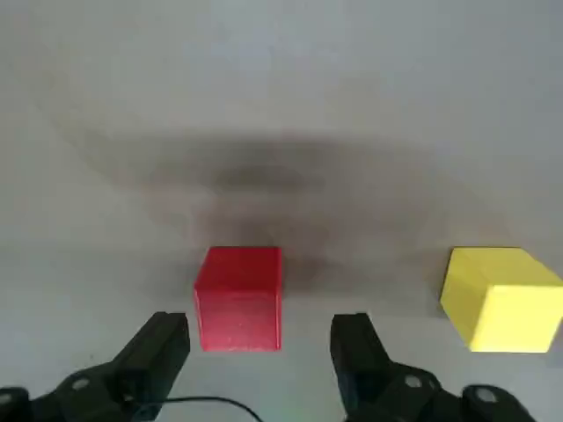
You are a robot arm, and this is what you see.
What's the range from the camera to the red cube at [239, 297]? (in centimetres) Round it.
Around 18 cm
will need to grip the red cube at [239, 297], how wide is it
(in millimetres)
Around 47 mm
